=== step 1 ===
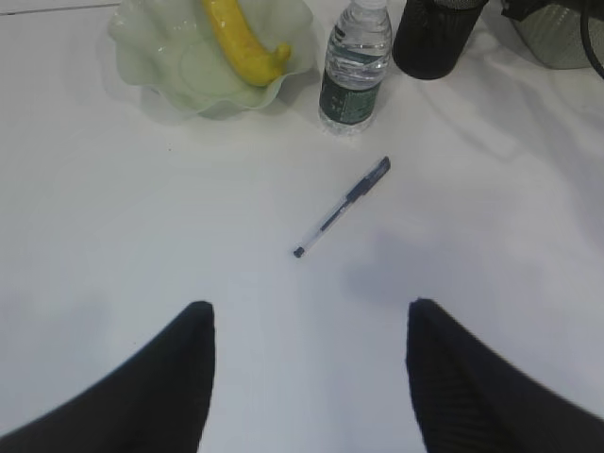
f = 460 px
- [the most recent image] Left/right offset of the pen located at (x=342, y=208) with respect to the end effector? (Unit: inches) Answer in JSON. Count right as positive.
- {"right_in": 1.4}
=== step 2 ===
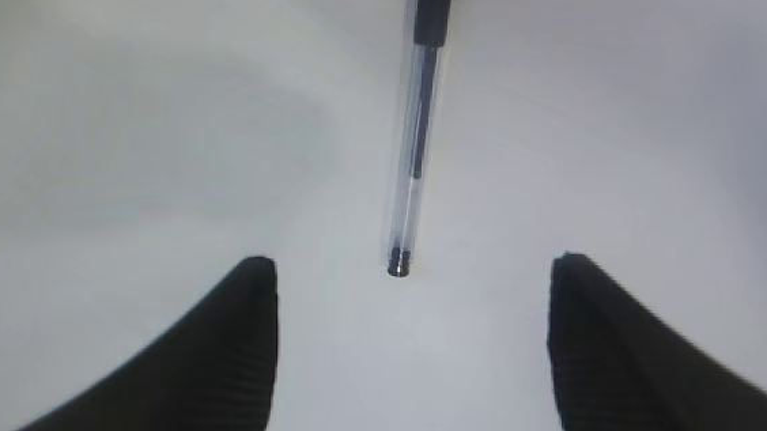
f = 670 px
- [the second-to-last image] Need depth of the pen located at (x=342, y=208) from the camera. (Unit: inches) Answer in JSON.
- {"estimate_in": 18.7}
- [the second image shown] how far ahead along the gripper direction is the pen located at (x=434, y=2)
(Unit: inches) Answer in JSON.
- {"estimate_in": 4.1}
